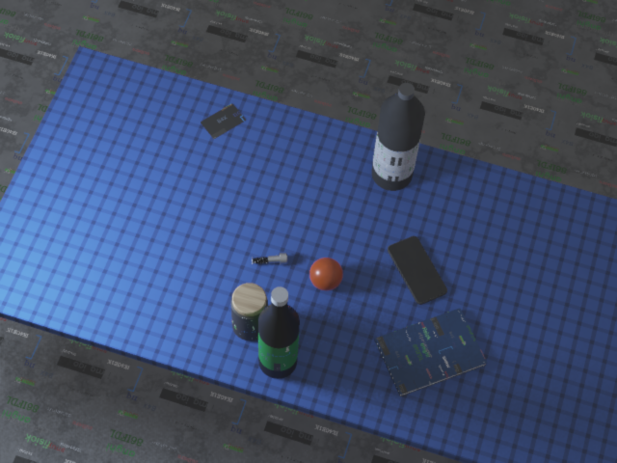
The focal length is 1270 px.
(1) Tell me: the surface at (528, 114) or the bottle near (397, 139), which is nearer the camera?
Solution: It's the bottle near (397, 139).
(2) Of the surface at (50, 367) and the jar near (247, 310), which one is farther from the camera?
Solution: It would be the surface at (50, 367).
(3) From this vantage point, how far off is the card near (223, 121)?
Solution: 2.75 m, roughly.
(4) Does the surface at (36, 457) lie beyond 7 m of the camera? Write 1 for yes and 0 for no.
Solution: 0
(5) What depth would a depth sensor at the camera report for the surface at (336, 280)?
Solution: Depth: 2.52 m.
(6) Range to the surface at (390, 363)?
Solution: 2.48 m, roughly.
